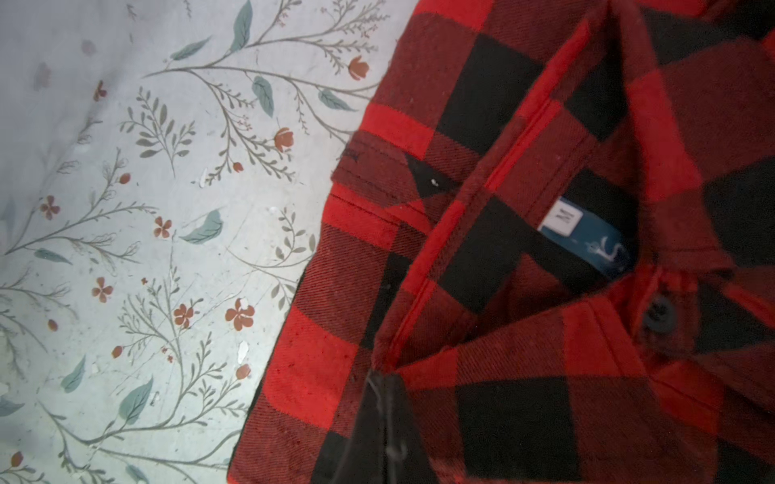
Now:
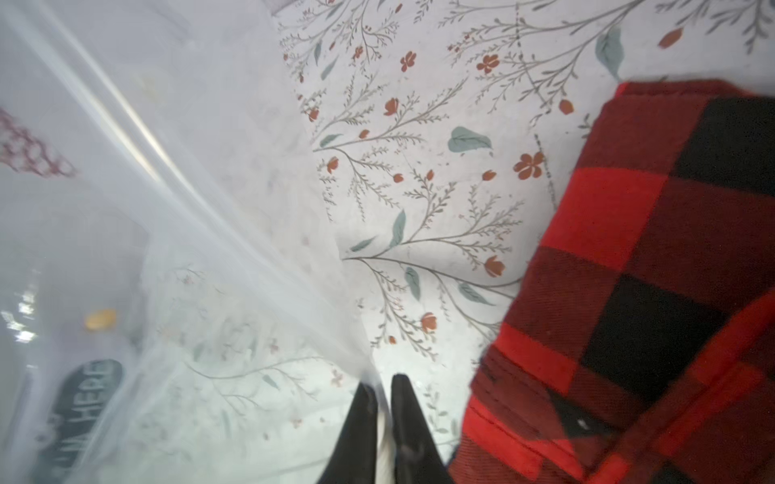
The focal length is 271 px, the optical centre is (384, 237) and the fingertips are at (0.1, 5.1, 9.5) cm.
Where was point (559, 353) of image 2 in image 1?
[419, 122]
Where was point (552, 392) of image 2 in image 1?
[410, 157]
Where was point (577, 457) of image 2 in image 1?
[426, 213]
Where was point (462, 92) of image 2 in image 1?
out of view
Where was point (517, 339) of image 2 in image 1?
[381, 113]
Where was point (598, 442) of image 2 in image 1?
[445, 196]
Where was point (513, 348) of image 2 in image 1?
[376, 123]
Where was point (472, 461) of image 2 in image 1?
[332, 243]
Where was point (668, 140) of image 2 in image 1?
out of view
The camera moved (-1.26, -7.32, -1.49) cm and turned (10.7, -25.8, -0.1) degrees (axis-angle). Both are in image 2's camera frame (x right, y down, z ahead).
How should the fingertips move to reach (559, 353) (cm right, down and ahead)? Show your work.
Same point in image 1: (419, 122)
Lens distortion: small
Without the rotation = (419, 122) rotated by (-10.7, 25.8, 0.1) degrees = (554, 164)
Disparity in y = 164 − 353 = -189 px
Pixels from centre = 164 − 237 = -73 px
Depth = (focal length × move down − pixels from centre × move ahead) ÷ disparity = (271 × (-7.32) − (-73) × (-1.49)) ÷ (-189) = (-1983.72 − 108.77) ÷ (-189) = -2092.49 ÷ (-189) = 11.1 cm
Right of the camera ≈ 7.2 cm
Down from the camera ≈ 4.5 cm
From the fingertips = (right, down, depth) − fingertips = (7.2, 4.5, 11.1) − (0.1, 5.1, 9.5) = (7.1, -0.6, 1.6) cm
Between the fingers? no
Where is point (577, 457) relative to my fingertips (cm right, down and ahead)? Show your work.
Same point in image 1: (426, 213)
Lens distortion: small, but non-square pixels can throw off triangulation
Depth ≈ 11.0 cm
Right of the camera ≈ 7.9 cm
Down from the camera ≈ 8.4 cm
From the fingertips = (right, down, depth) − fingertips = (7.9, 8.4, 11.0) − (0.1, 5.1, 9.5) = (7.8, 3.3, 1.5) cm
Between the fingers? no
